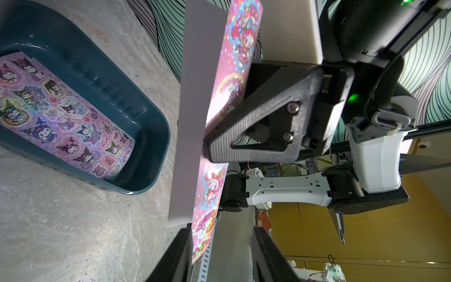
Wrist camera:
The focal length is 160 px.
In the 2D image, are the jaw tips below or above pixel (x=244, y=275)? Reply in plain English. In the 2D image, the jaw tips are above pixel (x=244, y=275).
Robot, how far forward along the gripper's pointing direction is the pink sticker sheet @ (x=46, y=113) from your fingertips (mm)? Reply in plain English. Something like 142 mm.
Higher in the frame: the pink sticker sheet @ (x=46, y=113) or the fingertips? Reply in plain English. In the frame, the pink sticker sheet @ (x=46, y=113) appears higher than the fingertips.
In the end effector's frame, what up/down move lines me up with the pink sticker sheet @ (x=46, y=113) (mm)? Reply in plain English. The gripper's vertical error to the pink sticker sheet @ (x=46, y=113), expressed in its own frame, is 28 mm up.
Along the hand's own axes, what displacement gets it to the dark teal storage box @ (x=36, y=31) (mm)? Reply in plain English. That's 240 mm to the left, 117 mm up and 181 mm forward.
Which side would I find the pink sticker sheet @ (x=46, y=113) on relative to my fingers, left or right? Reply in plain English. Looks like left.
